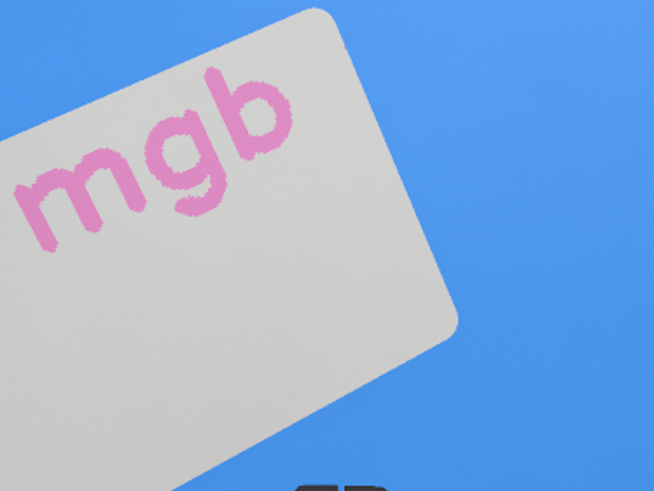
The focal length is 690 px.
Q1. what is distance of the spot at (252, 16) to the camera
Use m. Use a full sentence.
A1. The camera sees the spot at (252, 16) at a depth of 0.096 meters.

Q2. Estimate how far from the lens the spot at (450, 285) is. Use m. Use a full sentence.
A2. The spot at (450, 285) lies at roughly 0.109 meters from the camera.

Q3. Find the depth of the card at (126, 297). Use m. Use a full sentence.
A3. By my estimate, the card at (126, 297) is 0.095 meters from the camera.

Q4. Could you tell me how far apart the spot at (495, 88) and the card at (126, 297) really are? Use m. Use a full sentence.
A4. distance from the spot at (495, 88) to the card at (126, 297) is roughly 0.064 meters

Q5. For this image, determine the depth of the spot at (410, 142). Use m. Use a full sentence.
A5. Along the camera's viewing axis, the spot at (410, 142) is 0.104 meters out.

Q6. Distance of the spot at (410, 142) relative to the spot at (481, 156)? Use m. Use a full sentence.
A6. Measured in 3D, the distance from the spot at (481, 156) to the spot at (410, 142) is 0.012 meters.

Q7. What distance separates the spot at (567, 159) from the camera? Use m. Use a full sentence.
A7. In this image, the depth of the spot at (567, 159) is roughly 0.112 meters.

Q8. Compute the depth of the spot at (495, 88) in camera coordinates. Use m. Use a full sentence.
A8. The distance from the camera to the spot at (495, 88) is 0.107 meters.

